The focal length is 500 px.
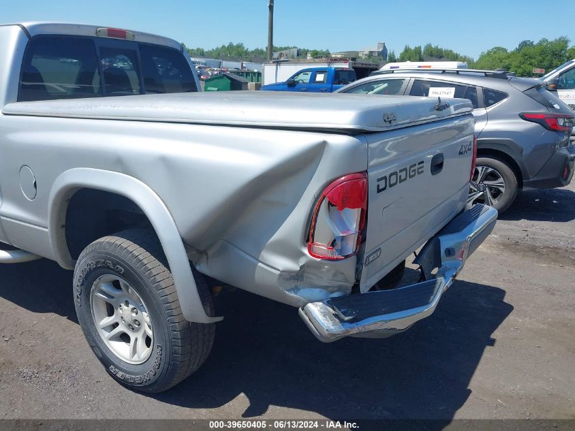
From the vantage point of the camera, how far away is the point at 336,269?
2.19 metres

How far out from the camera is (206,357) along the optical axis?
2.73 metres

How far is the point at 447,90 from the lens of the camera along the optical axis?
6814mm

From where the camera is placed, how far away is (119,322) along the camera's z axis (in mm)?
2878

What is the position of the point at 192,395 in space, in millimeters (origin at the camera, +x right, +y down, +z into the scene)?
(-545, 1035, 2851)

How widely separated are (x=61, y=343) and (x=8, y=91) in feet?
5.74

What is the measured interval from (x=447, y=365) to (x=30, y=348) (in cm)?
273

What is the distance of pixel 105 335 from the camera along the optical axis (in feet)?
9.64

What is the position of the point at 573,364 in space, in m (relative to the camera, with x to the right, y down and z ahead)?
(1.87, 0.98, 3.26)

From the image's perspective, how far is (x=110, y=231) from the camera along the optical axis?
3.26 meters

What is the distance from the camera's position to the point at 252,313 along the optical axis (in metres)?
3.81

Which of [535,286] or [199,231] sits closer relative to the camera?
[199,231]

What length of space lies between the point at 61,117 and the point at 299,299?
1862 mm

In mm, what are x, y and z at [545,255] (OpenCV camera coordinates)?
(2754, 429, 5314)

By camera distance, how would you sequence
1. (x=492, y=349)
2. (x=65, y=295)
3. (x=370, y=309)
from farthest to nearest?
(x=65, y=295) → (x=492, y=349) → (x=370, y=309)

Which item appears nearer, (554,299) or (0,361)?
(0,361)

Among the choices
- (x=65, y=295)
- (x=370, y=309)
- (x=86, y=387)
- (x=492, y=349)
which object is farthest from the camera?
(x=65, y=295)

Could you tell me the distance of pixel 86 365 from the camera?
3112mm

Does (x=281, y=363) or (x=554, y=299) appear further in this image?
(x=554, y=299)

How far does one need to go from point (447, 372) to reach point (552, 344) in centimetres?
94

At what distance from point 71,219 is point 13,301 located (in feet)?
4.39

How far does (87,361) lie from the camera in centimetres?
316

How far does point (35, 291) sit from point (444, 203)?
3.30 m
